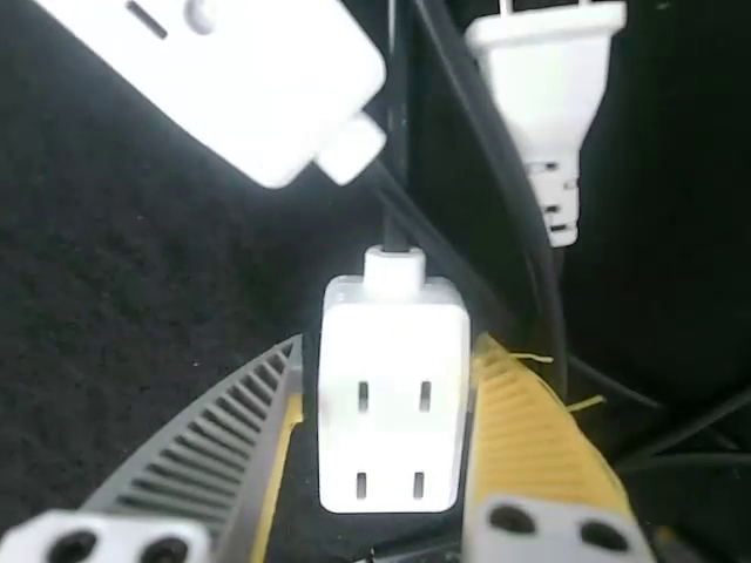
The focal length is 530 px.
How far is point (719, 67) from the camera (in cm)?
10.3
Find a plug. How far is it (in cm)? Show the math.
Location: (394, 333)
Opposite edges: (319, 378), (467, 383)
Apparent span = √((467 − 319)² + (383 − 378)²) = 148 px
Actual span ≈ 3.1 cm
Depth = focal length × actual span / apparent span = 530 × 3.1 / 148 = 11.1 cm
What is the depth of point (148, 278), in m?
0.117
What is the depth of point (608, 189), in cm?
11.4
